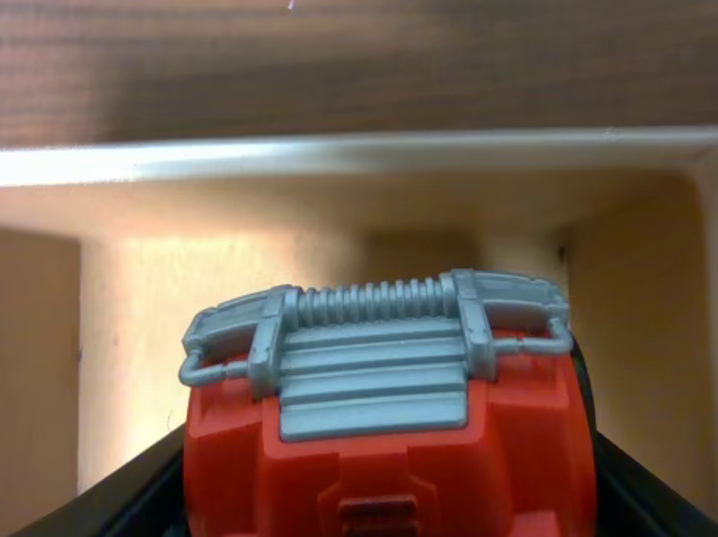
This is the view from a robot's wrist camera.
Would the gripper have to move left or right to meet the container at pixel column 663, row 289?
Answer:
Right
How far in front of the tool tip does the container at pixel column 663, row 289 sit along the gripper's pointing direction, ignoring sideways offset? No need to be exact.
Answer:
Around 2 centimetres
